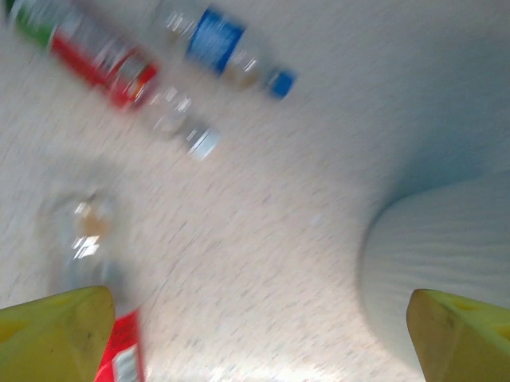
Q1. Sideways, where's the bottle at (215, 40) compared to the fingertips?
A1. Probably 4.4 centimetres to the left.

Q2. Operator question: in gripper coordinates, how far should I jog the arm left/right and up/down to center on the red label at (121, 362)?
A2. The gripper should go 10.5 centimetres to the left and 15.1 centimetres down.

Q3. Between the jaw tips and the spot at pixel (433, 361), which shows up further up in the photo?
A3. In the photo, the jaw tips appear further up.

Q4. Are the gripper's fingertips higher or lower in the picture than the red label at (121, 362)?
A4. In the picture, the gripper's fingertips appear higher than the red label at (121, 362).

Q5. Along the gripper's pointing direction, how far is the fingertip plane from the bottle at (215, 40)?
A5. That'd be 26.5 centimetres.

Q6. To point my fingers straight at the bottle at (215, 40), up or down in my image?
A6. Looks like up.

